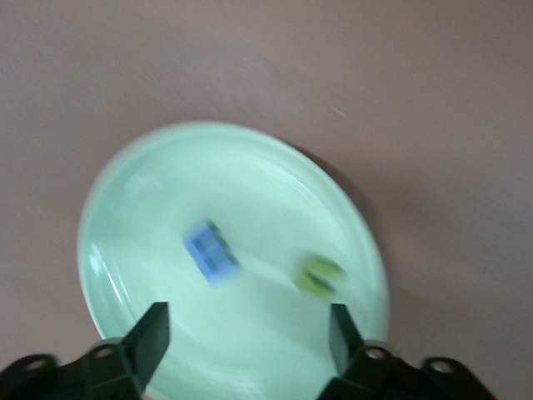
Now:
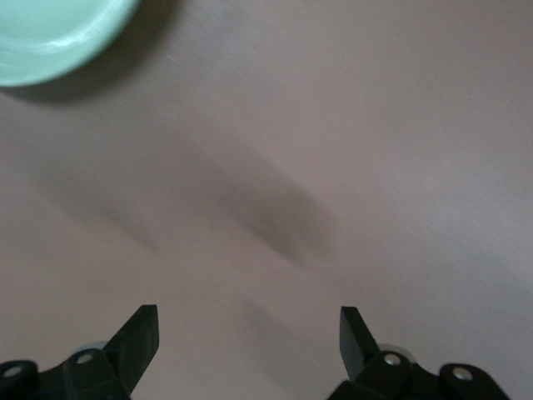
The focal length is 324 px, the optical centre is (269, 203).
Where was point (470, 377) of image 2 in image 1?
on the gripper
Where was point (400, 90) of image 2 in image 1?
out of view
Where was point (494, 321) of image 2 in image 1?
out of view
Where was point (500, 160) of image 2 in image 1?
out of view
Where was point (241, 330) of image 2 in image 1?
out of view
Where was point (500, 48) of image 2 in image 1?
out of view
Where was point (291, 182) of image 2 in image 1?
out of view
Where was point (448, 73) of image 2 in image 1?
out of view
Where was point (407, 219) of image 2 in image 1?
out of view
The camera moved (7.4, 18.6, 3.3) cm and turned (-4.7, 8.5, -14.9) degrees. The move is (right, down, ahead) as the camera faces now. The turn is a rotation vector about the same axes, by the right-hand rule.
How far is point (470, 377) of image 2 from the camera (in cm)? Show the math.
Match in image 1: it moves with the camera, so can't triangulate
Depth ≈ 9.4 cm
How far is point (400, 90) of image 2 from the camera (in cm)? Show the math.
Match in image 1: out of view, so can't triangulate
Depth ≈ 17.7 cm
